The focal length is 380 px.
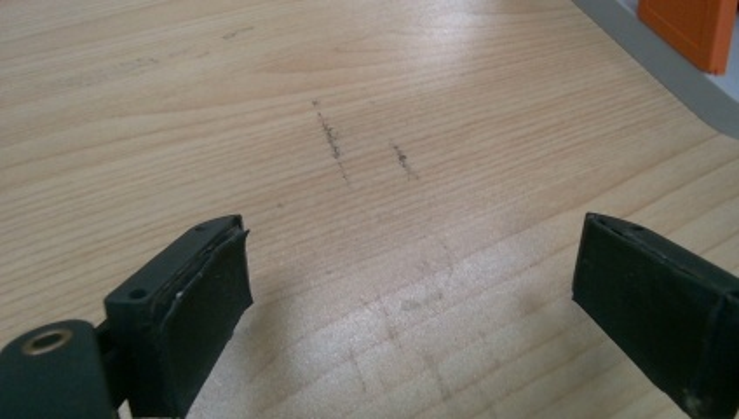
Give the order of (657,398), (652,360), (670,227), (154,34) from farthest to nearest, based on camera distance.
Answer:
1. (154,34)
2. (670,227)
3. (657,398)
4. (652,360)

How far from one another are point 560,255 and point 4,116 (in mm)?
211

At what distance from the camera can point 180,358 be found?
64 mm

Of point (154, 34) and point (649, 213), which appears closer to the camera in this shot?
point (649, 213)

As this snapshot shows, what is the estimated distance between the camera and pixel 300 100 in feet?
0.490

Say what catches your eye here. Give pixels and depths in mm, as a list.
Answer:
- orange latch (689, 30): 136 mm

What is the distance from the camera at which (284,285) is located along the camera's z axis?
114mm

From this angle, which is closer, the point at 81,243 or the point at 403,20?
the point at 81,243

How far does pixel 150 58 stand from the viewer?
0.532ft

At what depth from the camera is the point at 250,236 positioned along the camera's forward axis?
122mm

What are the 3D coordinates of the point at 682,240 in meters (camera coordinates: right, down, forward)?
(0.099, 0.010, 0.119)

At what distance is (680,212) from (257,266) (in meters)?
0.138

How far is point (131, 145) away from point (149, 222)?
0.036 meters

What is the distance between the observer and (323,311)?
0.110 metres

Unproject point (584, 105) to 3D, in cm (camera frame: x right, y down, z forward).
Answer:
(8.3, -4.0, 14.6)

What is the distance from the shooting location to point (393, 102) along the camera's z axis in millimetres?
148

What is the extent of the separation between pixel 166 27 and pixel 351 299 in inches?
6.04

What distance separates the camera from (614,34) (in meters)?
0.163
